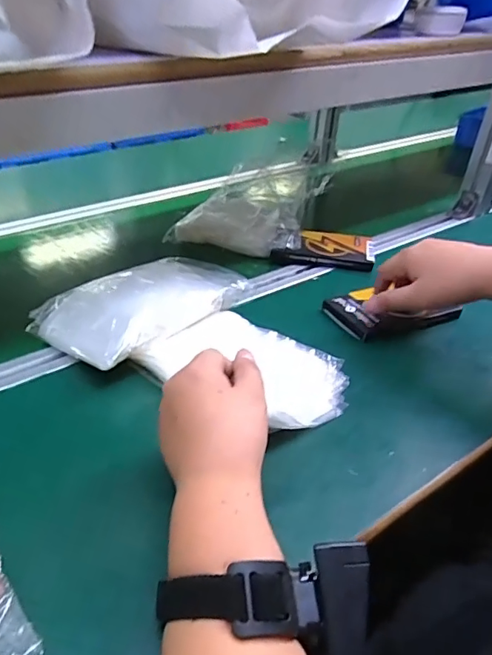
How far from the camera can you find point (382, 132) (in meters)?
1.20

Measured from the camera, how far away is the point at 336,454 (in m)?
0.39

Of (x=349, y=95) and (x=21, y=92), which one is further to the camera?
(x=349, y=95)

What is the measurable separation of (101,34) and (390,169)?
2.498 feet

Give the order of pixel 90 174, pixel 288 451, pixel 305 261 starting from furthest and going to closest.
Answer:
pixel 90 174 → pixel 305 261 → pixel 288 451

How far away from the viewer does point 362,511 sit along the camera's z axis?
13.57 inches

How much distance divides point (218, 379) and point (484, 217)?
68.6 centimetres

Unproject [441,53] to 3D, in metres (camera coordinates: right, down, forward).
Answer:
(0.236, -0.323, 0.702)

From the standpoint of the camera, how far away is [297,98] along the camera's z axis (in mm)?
594

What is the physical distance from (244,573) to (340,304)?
0.39 meters

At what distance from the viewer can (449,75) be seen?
743mm

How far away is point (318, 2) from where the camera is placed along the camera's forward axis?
20.95 inches

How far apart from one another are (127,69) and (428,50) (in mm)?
412

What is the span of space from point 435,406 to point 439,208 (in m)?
0.49

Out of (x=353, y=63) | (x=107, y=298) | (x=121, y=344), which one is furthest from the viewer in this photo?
(x=353, y=63)

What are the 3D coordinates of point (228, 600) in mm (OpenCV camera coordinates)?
(-8, 133, 225)

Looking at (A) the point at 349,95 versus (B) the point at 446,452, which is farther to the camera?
(A) the point at 349,95

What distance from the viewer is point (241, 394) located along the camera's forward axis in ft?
1.07

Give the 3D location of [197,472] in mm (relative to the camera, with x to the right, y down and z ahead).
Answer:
(-28, 85, 278)

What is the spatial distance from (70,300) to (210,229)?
0.25 metres

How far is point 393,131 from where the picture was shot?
1.22 metres

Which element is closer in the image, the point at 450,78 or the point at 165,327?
the point at 165,327

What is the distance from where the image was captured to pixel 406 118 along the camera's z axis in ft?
3.92
